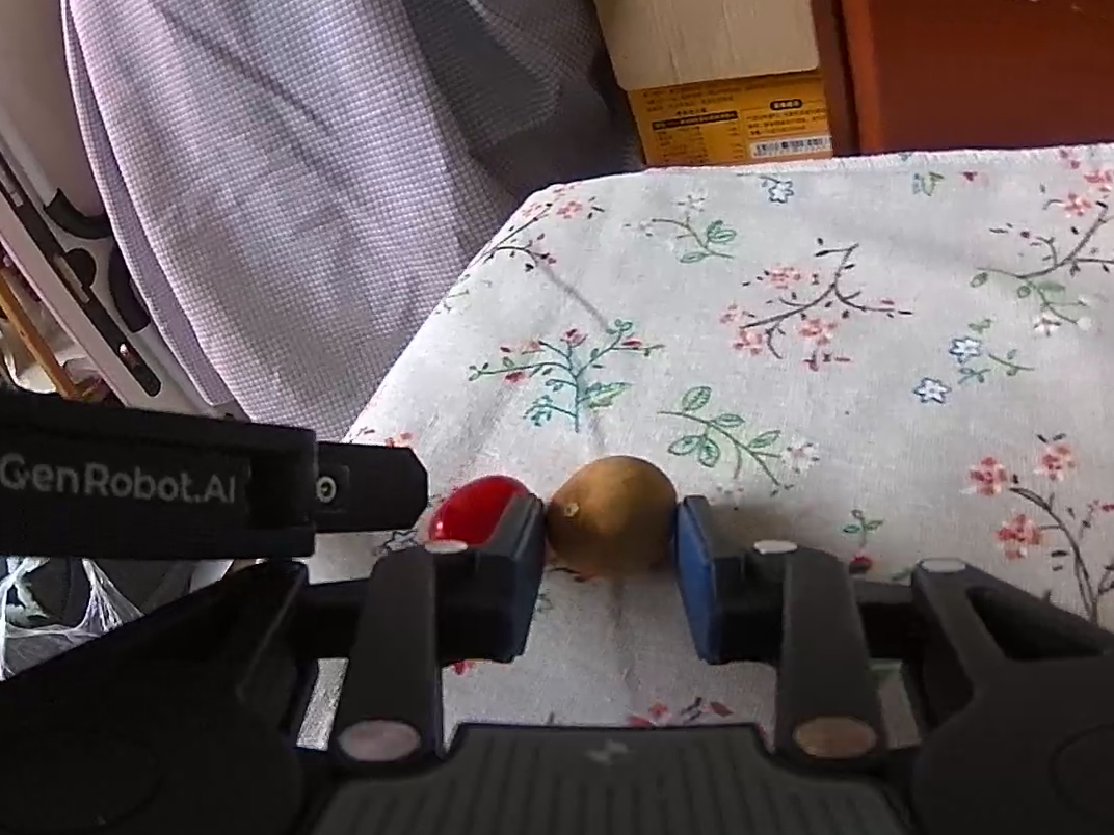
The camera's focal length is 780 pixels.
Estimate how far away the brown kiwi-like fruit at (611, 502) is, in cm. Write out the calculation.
Real size ≈ 2.3 cm
Edges: (611, 456), (611, 575)
Size in the image = 575 - 456 = 119 px
Distance from the camera = focal length · real size / size in the image = 780 · 2.3 / 119 = 15.1 cm
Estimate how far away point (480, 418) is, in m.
0.223
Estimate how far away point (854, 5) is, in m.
0.241
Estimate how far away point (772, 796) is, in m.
0.050
